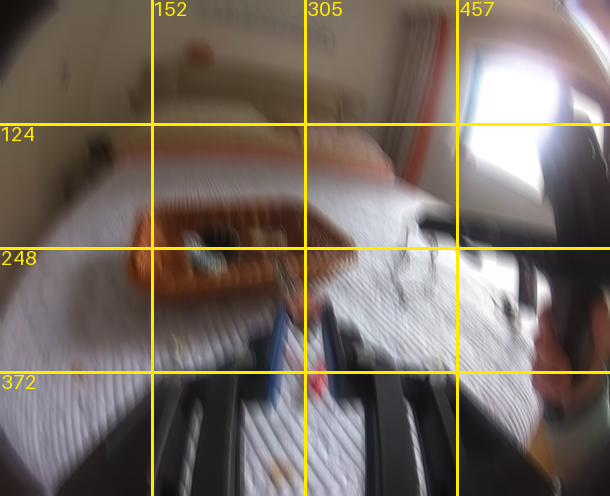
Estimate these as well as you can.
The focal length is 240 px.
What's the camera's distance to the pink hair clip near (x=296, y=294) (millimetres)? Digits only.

132

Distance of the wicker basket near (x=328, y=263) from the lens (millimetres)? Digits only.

280

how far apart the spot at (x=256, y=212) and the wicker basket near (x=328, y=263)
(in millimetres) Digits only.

175

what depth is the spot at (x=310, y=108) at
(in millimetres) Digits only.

1611

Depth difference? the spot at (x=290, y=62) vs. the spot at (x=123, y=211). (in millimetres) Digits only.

1053

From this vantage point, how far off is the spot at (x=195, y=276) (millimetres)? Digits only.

203

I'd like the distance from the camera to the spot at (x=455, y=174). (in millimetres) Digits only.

1657

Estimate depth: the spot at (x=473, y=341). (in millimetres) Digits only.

282

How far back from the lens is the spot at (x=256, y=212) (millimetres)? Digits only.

389

